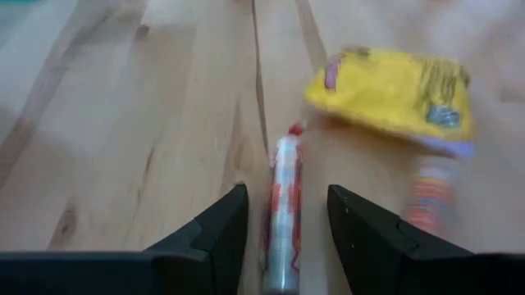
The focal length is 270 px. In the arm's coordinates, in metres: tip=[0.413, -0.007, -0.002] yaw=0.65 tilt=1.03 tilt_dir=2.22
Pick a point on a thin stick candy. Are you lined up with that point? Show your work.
Thin stick candy: at (281, 208)
Spot straight below the gripper: (289, 196)
Offset right in the image ≈ -0.004 m
Offset up in the image ≈ -0.008 m
Image right, in the arm's axes = (cos(yaw), sin(yaw)) = (cos(0.65), sin(0.65)) = (0.796, 0.605)
Image up, in the arm's axes = (-sin(yaw), cos(yaw)) = (-0.605, 0.796)
Move = offset right × image right + offset up × image up = -0.004 × (0.796, 0.605) + (-0.008) × (-0.605, 0.796) = (0.002, -0.009) m
Target = tip + move = (0.413, -0.007) + (0.002, -0.009) = (0.415, -0.016) m
Length of the move = √(0.002² + (-0.009)²) = 0.009 m
Lined up (within 0.02 m)? 0.009 < 0.02, so yes
